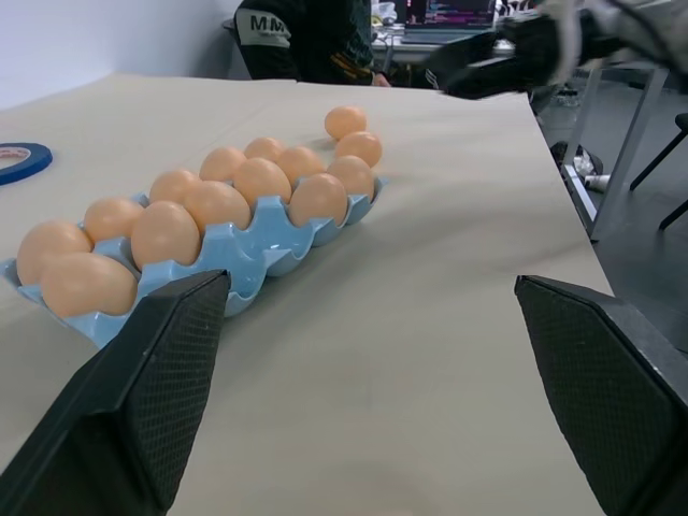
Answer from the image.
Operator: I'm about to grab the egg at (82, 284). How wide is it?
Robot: 3.0 cm.
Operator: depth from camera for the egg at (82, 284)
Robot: 20.9 cm.
